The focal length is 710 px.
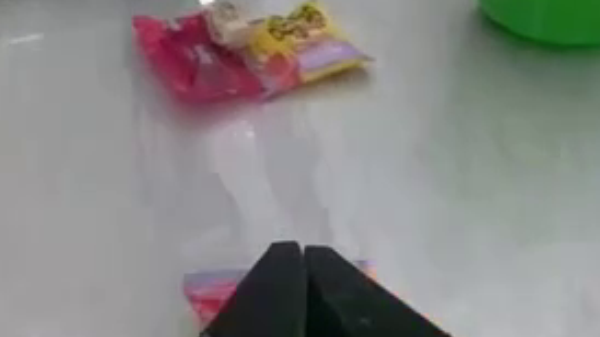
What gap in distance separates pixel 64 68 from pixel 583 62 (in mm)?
326

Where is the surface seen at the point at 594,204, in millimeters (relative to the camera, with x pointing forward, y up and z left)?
(354, -17, -140)

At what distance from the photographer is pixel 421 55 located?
17.85 inches

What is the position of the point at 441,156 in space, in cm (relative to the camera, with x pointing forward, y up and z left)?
(38.2, 0.7, -7.3)

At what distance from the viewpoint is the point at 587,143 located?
0.387m

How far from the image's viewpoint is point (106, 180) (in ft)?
1.228

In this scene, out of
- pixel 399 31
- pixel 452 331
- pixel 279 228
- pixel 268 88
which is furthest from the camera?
pixel 399 31

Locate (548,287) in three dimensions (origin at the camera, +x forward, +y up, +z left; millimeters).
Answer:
(317, -51, -106)

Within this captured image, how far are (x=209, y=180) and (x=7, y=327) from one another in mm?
124

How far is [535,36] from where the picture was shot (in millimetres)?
443

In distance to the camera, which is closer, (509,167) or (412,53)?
(509,167)

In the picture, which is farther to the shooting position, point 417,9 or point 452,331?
point 417,9

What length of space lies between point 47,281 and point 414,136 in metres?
0.206

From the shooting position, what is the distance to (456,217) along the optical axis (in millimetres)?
349

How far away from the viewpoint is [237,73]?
1.413 feet

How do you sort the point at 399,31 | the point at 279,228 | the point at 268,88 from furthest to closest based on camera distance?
the point at 399,31
the point at 268,88
the point at 279,228

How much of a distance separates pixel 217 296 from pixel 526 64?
10.09 inches

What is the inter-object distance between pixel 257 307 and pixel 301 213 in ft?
0.896

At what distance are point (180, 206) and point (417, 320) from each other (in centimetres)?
28.7

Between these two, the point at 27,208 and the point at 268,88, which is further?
the point at 268,88

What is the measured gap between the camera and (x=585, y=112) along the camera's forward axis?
407 mm

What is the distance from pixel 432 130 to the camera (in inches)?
15.73

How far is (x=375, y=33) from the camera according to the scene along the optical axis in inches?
18.72
